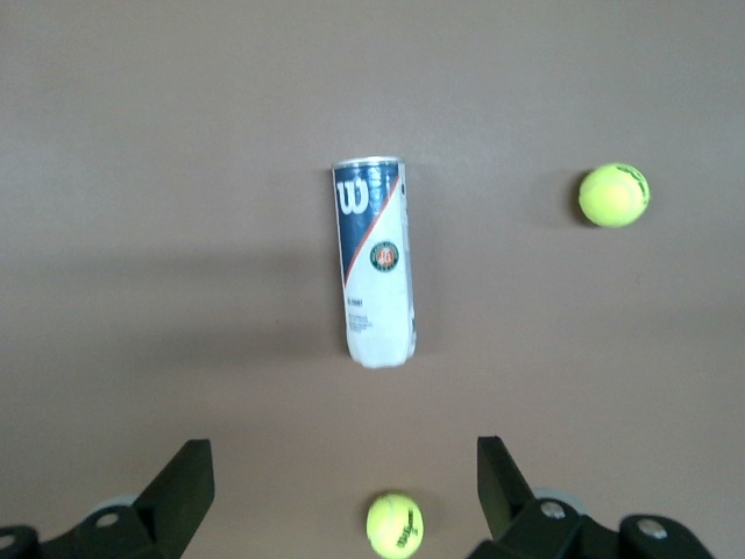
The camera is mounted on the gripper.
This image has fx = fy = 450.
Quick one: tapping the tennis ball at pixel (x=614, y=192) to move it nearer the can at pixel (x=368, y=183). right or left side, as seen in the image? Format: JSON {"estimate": "right"}
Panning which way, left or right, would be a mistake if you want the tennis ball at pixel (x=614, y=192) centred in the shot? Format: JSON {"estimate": "left"}
